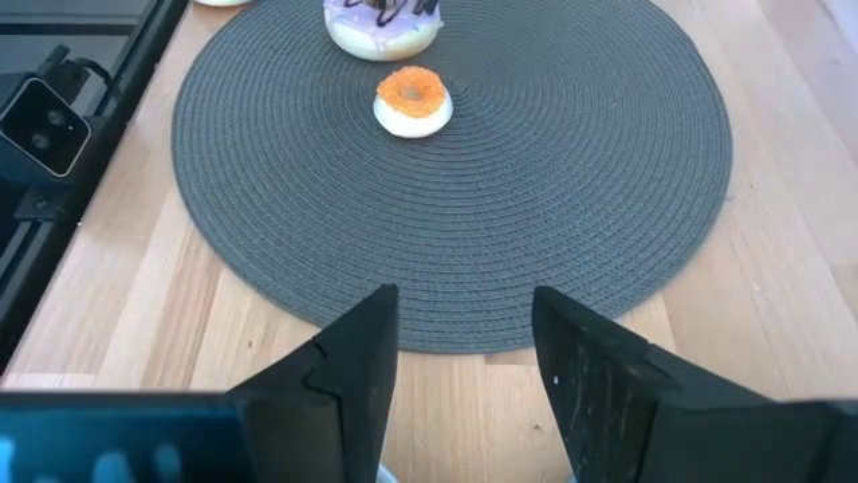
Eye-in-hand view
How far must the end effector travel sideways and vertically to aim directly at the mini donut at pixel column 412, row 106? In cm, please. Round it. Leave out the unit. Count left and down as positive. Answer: (2, -4)
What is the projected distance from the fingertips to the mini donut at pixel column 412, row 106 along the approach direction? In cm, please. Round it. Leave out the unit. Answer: 17
